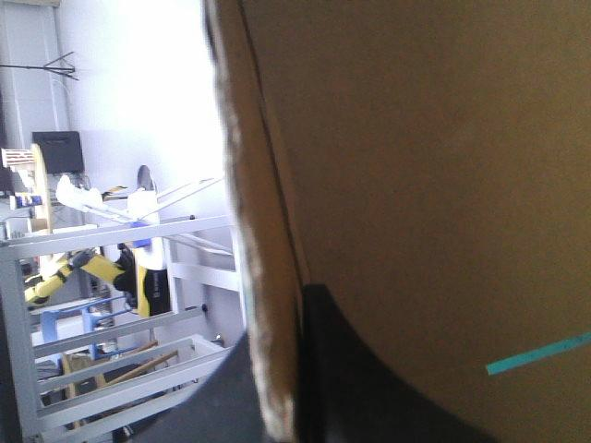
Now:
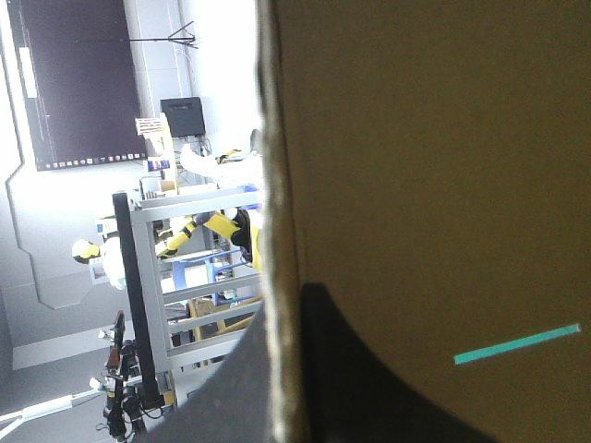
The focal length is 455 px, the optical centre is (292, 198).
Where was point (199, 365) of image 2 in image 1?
[72, 426]
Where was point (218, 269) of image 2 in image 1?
[96, 318]
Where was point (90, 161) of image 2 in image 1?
out of view
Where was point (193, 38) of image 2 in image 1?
[73, 69]
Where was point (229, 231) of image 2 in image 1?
[111, 274]
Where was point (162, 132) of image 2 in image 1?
[34, 165]
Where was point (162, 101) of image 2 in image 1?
[34, 134]
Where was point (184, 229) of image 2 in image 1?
[57, 273]
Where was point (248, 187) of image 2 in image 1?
[137, 223]
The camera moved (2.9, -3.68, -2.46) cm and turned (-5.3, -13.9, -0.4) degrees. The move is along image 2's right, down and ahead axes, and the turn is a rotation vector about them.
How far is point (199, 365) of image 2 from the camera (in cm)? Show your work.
Same point in image 1: (72, 426)
Lens distortion: small
Corrected for the turn = (72, 426) rotated by (5.3, 13.9, 0.4) degrees = (200, 359)
Parallax in y = 359 − 365 = -6 px, too small to triangulate
Depth by eye ≈ 183.7 cm
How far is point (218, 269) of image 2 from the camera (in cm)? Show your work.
Same point in image 1: (96, 318)
Lens distortion: small
Corrected for the turn = (96, 318) rotated by (5.3, 13.9, 0.4) degrees = (218, 266)
Parallax in y = 266 − 269 = -3 px, too small to triangulate
Depth by eye ≈ 439.8 cm
